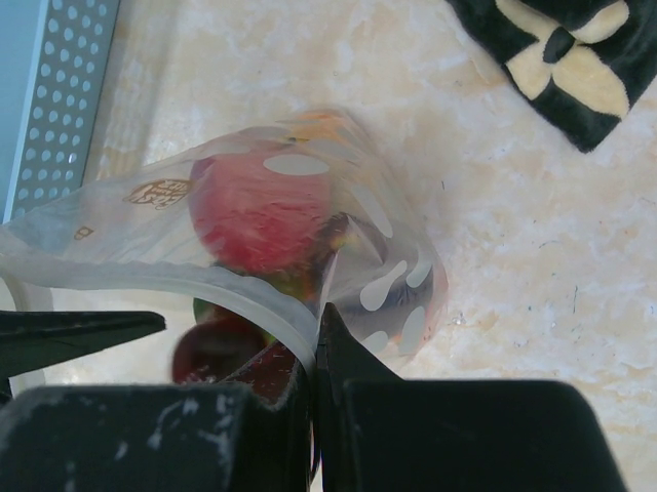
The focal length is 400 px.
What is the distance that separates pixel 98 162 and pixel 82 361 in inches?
7.46

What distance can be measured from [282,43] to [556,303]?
0.322m

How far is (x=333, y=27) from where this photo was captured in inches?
12.82

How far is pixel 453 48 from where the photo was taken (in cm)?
32.3

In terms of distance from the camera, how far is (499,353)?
35.7 cm

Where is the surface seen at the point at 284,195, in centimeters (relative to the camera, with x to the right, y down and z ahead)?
(-2.0, -2.4, 18.2)

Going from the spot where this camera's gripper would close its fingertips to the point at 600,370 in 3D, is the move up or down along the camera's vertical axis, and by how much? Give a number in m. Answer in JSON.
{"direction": "down", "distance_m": 0.088}

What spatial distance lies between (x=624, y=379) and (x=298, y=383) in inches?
15.64

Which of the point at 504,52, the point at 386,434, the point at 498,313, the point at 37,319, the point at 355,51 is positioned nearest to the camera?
the point at 386,434

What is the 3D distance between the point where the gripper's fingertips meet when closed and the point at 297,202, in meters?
0.053

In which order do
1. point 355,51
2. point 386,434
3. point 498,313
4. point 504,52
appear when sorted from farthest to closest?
point 498,313 → point 355,51 → point 504,52 → point 386,434

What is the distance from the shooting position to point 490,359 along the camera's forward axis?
358mm

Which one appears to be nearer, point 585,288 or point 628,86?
point 628,86

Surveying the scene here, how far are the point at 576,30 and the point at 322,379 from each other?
1.066ft

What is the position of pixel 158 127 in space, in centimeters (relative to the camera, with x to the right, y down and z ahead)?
(-14.7, -10.5, 34.6)

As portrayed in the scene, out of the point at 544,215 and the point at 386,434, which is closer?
the point at 386,434

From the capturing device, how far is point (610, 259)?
340mm

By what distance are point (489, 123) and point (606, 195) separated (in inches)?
4.55

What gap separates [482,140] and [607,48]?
0.353ft

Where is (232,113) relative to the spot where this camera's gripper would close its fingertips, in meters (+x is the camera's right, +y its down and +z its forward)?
(-0.078, -0.136, 0.191)

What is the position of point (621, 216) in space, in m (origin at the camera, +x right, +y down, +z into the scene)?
(0.246, -0.027, 0.334)

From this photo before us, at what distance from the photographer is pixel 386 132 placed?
335 millimetres

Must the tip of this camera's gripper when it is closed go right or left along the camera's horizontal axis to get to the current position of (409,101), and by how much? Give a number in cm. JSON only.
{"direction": "right", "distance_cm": 7.0}

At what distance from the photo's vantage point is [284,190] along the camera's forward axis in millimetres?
184

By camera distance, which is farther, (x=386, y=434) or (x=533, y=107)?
(x=533, y=107)

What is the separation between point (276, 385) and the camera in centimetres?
7.2

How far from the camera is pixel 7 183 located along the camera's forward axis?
0.360m
